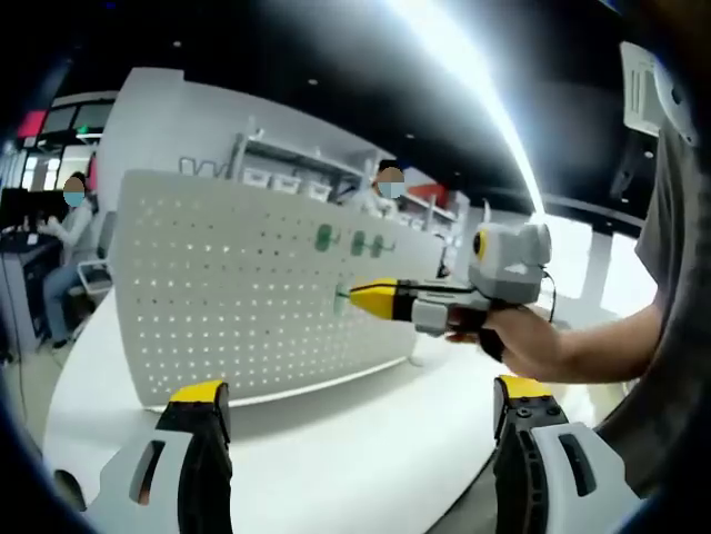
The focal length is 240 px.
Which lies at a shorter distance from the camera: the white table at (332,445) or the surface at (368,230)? white table at (332,445)
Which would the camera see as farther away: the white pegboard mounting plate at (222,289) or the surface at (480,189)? surface at (480,189)
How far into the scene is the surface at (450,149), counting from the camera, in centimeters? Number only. 313.4
